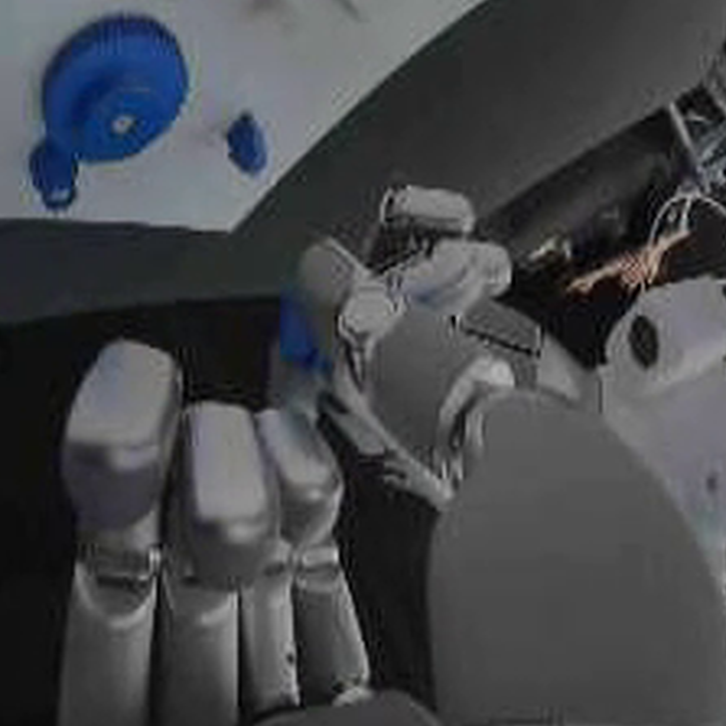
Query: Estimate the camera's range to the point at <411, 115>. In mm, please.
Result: 325 mm
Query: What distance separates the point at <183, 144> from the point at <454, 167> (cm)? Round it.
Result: 31 cm
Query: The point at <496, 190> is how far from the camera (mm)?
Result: 600 mm
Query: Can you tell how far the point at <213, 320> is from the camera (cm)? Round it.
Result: 91 cm
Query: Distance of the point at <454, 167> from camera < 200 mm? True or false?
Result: False
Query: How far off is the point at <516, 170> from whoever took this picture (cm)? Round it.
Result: 56 cm
